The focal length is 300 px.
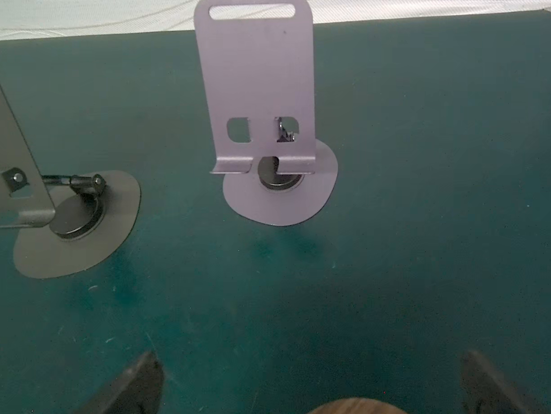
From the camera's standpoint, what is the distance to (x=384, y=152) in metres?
0.225

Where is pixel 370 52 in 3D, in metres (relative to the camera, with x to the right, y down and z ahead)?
(0.102, -0.153, 0.305)

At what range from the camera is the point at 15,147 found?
0.166 metres

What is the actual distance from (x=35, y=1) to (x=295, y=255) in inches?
18.34

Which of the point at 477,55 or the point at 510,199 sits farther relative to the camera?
the point at 477,55

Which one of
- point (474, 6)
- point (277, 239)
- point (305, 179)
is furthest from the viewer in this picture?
point (474, 6)

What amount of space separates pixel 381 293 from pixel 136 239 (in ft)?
0.531

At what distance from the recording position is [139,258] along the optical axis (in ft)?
0.684

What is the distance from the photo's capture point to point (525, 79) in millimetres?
248

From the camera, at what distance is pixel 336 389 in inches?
5.82

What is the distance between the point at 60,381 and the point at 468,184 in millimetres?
266

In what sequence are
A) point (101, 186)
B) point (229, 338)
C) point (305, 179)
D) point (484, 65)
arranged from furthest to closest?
1. point (484, 65)
2. point (101, 186)
3. point (305, 179)
4. point (229, 338)

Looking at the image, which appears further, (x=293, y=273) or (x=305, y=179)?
(x=305, y=179)

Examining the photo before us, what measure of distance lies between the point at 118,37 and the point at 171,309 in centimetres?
35.4

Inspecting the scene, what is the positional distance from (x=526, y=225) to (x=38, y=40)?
557 millimetres

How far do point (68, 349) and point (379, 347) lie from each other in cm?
16.9

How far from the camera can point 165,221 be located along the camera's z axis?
0.222 metres

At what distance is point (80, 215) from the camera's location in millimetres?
229

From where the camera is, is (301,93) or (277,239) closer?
(301,93)

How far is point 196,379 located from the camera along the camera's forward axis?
0.533ft

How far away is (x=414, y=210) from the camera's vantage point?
0.637 feet

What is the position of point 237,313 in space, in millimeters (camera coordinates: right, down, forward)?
(-20, 56, 177)

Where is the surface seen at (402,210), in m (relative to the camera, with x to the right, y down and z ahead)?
(0.086, 0.002, 0.196)
